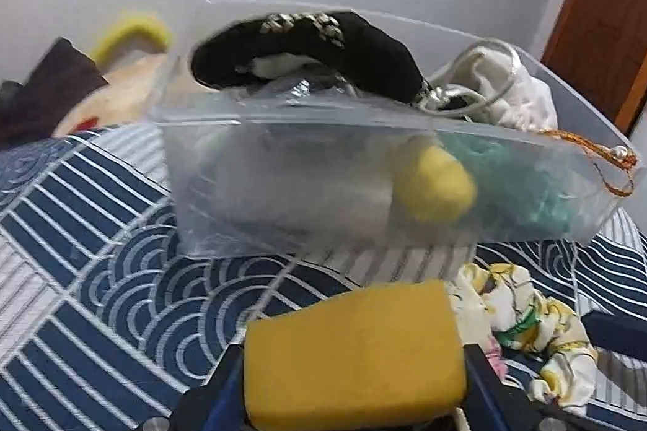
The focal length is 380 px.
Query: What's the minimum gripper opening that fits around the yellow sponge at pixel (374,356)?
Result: 1.6in
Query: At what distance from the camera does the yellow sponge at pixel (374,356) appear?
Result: 4.2in
